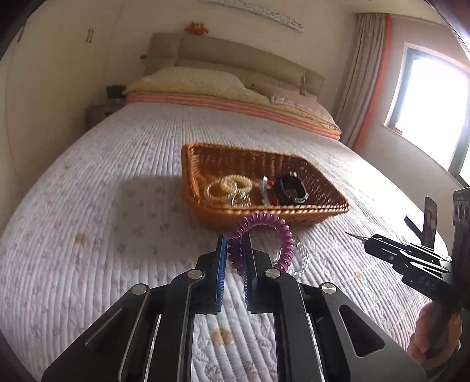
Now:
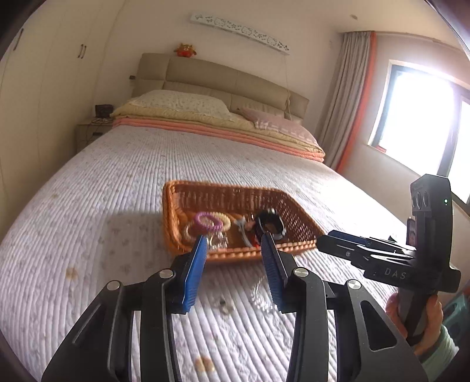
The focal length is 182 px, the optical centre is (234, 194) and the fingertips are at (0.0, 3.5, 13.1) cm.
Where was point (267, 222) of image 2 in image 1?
[289, 187]
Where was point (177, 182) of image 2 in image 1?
[196, 144]
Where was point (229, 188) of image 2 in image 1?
[249, 152]
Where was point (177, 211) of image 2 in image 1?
[196, 174]
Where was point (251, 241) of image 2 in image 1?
[273, 203]
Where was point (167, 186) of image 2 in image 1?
[186, 147]
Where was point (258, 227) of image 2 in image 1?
[280, 189]
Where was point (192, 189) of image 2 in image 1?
[211, 152]
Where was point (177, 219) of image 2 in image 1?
[196, 181]
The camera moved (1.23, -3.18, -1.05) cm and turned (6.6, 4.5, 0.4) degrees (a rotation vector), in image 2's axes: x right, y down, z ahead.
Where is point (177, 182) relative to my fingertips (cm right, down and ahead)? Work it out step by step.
Same point in image 1: (196, 144)
Lens distortion: too large to triangulate
Depth ≈ 33.1 cm
Right of the camera ≈ -10.9 cm
Down from the camera ≈ -2.3 cm
From the fingertips = (right, down, depth) − fingertips = (-10.9, -2.3, 33.1) − (0.0, 3.5, 13.1) = (-10.9, -5.8, 20.0) cm
If I closed now, would that point be between the fingertips? no
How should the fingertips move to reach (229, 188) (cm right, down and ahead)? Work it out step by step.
Same point in image 1: (249, 152)
Lens distortion: too large to triangulate
Depth ≈ 37.8 cm
Right of the camera = (x − centre x) × depth ÷ focal length = (229 − 234) × 37.8 ÷ 182 = -1.0 cm
Down from the camera = (y − centre y) × depth ÷ focal length = (188 − 194) × 37.8 ÷ 182 = -1.2 cm
From the fingertips = (right, down, depth) − fingertips = (-1.0, -1.2, 37.8) − (0.0, 3.5, 13.1) = (-1.0, -4.7, 24.7) cm
If I closed now, would that point be between the fingertips? no
